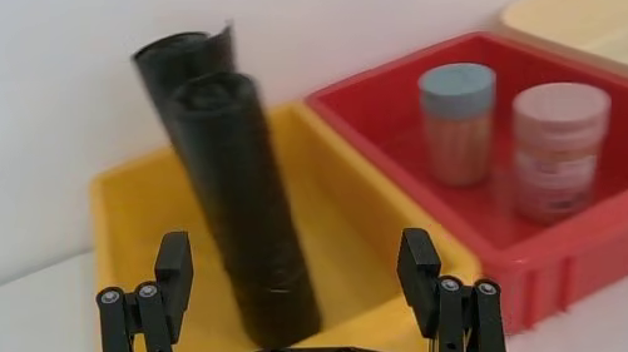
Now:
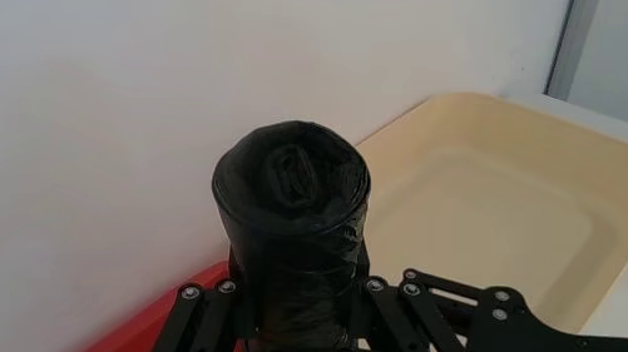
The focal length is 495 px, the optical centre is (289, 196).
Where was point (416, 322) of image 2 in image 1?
on the gripper
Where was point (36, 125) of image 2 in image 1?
out of view
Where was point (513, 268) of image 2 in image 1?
out of view
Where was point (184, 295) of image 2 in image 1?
on the gripper
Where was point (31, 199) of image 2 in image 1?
out of view
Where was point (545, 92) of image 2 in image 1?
out of view
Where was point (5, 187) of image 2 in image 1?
out of view
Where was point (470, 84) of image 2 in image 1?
out of view
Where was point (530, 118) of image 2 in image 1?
out of view
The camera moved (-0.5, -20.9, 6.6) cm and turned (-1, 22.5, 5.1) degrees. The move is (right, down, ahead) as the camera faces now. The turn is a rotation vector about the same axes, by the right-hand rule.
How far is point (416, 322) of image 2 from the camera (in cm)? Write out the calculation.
Same point in image 1: it moves with the camera, so can't triangulate
Depth ≈ 14.4 cm
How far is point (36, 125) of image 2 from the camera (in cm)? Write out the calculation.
Same point in image 1: out of view, so can't triangulate
Depth ≈ 27.1 cm
